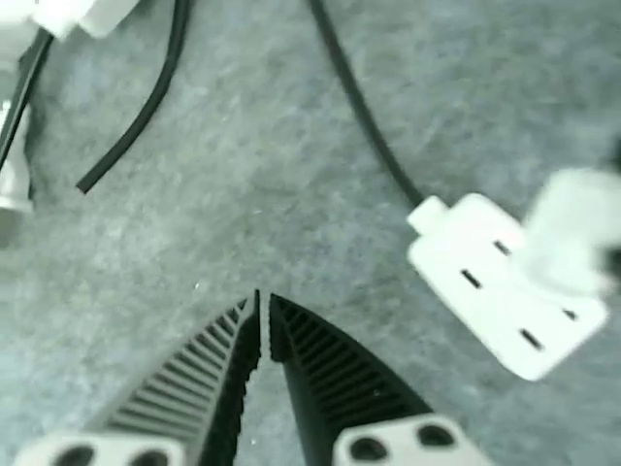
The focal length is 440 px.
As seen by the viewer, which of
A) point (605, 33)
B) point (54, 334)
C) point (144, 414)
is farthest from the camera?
point (54, 334)

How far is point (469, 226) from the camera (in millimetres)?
128

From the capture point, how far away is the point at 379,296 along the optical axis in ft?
0.481

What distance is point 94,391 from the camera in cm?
16.0

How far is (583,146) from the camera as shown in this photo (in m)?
0.140

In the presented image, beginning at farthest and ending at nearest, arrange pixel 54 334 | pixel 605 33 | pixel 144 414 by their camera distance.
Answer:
1. pixel 54 334
2. pixel 605 33
3. pixel 144 414

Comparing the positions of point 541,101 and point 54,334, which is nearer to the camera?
point 541,101

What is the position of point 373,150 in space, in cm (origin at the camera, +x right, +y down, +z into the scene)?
(2.2, -2.8, 14.9)

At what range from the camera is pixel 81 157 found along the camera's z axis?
0.165 metres

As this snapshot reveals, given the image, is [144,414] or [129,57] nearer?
[144,414]

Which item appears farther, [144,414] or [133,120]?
[133,120]

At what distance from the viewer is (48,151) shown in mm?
167

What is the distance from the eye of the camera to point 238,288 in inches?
6.06

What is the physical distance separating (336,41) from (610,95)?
90mm

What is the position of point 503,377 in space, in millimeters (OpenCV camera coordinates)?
(61, 46, 140)

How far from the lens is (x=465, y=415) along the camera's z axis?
141 millimetres

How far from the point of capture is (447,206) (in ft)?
0.474

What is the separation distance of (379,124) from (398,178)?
0.065ft

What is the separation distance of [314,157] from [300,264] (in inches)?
1.47

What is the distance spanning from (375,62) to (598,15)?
72 mm

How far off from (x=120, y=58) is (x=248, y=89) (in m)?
0.051

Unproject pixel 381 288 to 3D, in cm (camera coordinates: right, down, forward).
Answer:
(2.4, 1.9, 14.7)

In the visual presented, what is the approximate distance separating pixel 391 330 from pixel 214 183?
8.0 cm
